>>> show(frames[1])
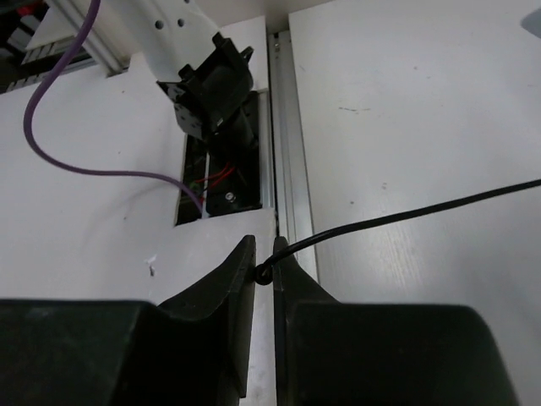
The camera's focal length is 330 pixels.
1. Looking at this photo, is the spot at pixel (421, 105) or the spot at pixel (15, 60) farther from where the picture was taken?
The spot at pixel (15, 60) is deeper.
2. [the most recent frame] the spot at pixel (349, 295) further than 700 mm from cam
Nope.
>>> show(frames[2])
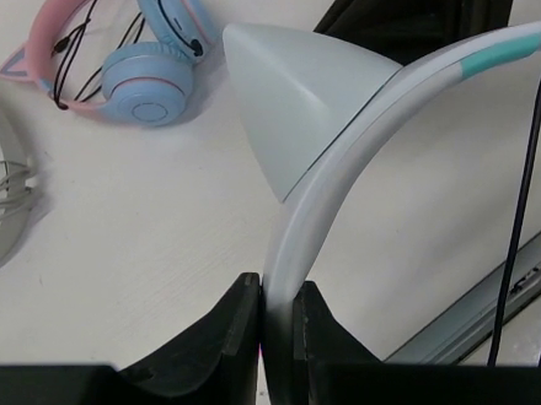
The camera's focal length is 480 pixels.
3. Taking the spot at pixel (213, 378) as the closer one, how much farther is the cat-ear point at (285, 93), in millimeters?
Around 54 mm deeper.
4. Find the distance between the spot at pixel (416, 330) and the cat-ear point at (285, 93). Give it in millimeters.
I'd say 361 mm.
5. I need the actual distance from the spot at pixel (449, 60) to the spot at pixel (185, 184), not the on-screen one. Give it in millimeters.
Estimated: 401 mm.
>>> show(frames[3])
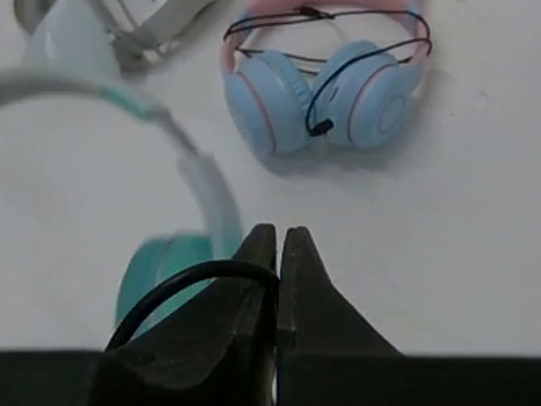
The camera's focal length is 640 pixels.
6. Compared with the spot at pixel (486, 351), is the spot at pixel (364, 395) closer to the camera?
Yep.
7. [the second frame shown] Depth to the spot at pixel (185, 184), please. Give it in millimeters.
The spot at pixel (185, 184) sits about 496 mm away.
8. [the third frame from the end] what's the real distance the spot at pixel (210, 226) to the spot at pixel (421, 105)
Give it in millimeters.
I'd say 296 mm.
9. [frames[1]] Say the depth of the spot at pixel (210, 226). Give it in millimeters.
Close to 391 mm.
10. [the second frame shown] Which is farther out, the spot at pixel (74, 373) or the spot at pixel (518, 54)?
It would be the spot at pixel (518, 54).
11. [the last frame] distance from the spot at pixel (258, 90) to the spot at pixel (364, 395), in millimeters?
Close to 451 mm.
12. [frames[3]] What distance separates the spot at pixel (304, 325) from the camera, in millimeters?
The depth is 87 mm.
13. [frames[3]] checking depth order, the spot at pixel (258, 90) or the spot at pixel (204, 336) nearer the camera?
The spot at pixel (204, 336) is nearer.
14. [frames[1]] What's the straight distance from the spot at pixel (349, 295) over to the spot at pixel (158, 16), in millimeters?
Roughly 296 mm in a straight line.
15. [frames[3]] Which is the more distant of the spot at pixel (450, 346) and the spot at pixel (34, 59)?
The spot at pixel (450, 346) is further away.
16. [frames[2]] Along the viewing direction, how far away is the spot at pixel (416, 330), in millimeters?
Approximately 427 mm.
